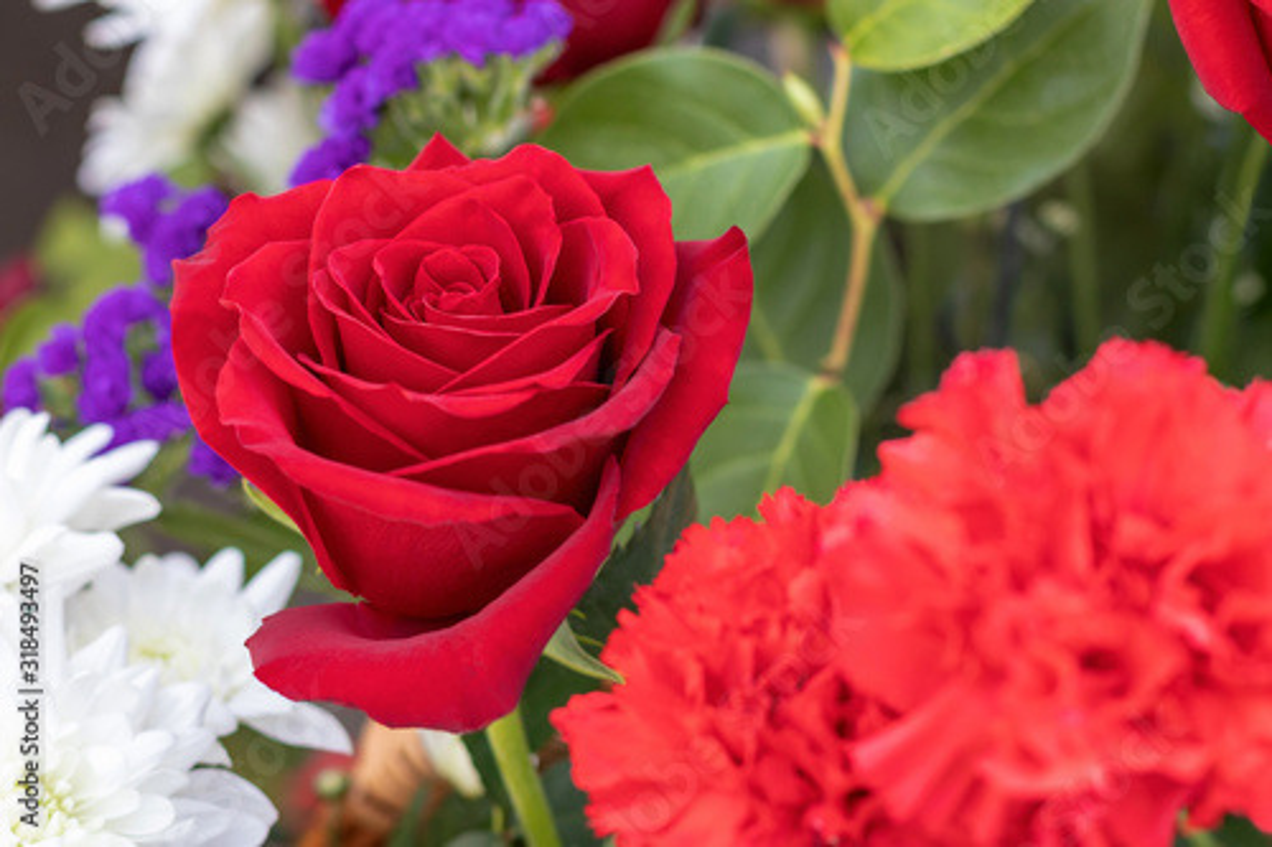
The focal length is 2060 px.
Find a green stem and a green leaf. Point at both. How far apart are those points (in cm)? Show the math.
Green stem: pixel (856, 217), depth ≈ 33.0 cm
Green leaf: pixel (690, 136), depth ≈ 32.5 cm
Gap in the image plane ≈ 2.9 cm
Depth gap = 33.0 - 32.5 = 0.5 cm
Distance = √(gap in the image plane² + depth gap²) = √(2.9² + 0.5²) = 2.9 cm
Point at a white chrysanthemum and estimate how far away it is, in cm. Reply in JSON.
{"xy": [204, 637], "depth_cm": 27.8}
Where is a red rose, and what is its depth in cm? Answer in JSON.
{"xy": [454, 405], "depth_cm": 21.5}
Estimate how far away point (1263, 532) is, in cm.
17.9
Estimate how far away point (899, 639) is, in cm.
17.8
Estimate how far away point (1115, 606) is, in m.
0.179
